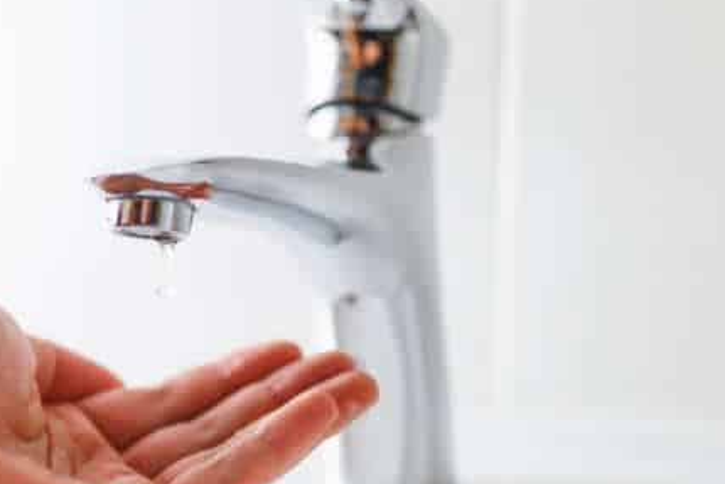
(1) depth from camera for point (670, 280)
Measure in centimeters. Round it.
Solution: 70
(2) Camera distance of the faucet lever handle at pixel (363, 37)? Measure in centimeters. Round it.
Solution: 57
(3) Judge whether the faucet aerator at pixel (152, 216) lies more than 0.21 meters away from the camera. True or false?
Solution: True
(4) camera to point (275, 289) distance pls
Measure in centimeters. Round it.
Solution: 76
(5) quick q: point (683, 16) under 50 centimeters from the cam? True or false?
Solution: False
